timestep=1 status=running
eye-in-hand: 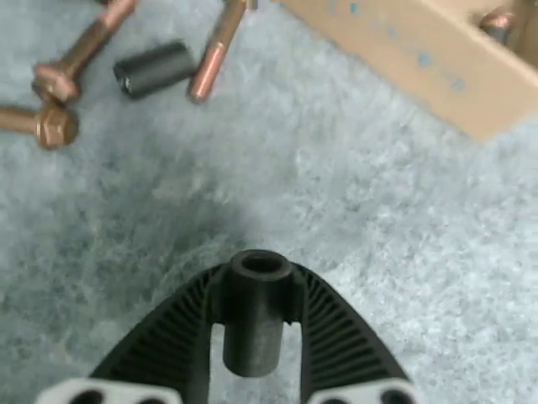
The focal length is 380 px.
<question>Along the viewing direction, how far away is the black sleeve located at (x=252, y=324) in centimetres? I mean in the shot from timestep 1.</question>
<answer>The camera is 11.3 centimetres from the black sleeve located at (x=252, y=324).</answer>
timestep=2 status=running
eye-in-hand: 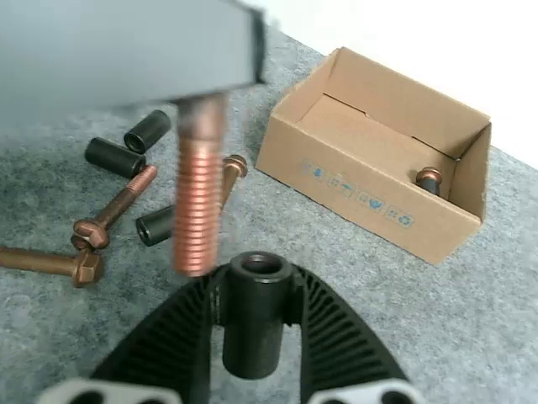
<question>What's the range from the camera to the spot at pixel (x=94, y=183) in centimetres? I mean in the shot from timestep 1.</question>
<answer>About 16.3 centimetres from the camera.</answer>
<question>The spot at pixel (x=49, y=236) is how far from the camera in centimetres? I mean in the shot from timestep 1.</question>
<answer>Approximately 15.1 centimetres.</answer>
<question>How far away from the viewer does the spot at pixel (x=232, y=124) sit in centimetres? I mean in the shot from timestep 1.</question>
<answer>That's 18.9 centimetres.</answer>
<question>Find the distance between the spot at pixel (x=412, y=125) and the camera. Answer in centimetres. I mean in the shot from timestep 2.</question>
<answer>37.1 centimetres.</answer>
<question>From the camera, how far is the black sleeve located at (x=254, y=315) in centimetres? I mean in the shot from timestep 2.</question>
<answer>Roughly 11.2 centimetres.</answer>
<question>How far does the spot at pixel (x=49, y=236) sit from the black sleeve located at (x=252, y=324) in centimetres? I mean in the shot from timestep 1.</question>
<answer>Approximately 9.5 centimetres.</answer>
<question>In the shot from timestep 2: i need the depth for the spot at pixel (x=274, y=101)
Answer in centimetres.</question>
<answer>Estimated at 35.7 centimetres.</answer>
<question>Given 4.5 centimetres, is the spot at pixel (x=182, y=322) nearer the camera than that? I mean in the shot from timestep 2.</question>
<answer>no</answer>
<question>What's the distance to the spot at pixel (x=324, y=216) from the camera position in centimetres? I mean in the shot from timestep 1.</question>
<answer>Roughly 18.4 centimetres.</answer>
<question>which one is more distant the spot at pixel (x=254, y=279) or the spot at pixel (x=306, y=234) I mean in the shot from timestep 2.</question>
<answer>The spot at pixel (x=306, y=234) is the more distant one.</answer>
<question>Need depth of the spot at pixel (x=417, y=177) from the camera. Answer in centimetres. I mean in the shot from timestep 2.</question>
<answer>It's 32.1 centimetres away.</answer>
